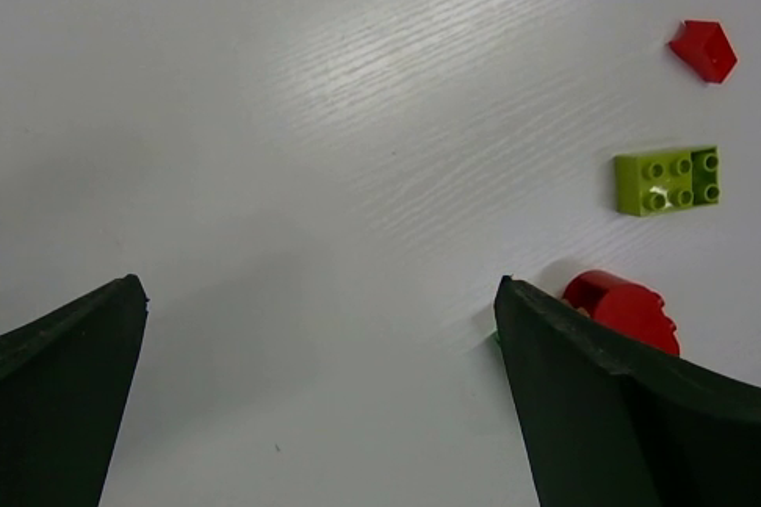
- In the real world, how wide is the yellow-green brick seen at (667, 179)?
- 33 millimetres
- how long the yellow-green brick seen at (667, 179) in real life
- 53 millimetres
